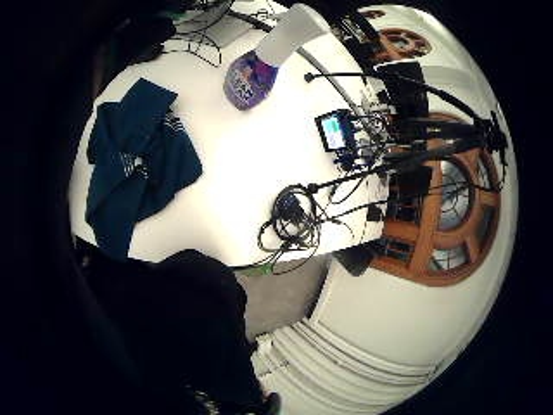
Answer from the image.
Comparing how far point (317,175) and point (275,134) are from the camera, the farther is point (317,175).
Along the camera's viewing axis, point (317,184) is 44.2 centimetres out.
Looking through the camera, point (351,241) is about 67.3 centimetres away.
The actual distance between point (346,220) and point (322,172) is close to 32.3 centimetres.
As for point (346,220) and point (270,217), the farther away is point (346,220).
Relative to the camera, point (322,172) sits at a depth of 45.0 centimetres.
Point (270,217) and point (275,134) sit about 22.2 centimetres from each other.
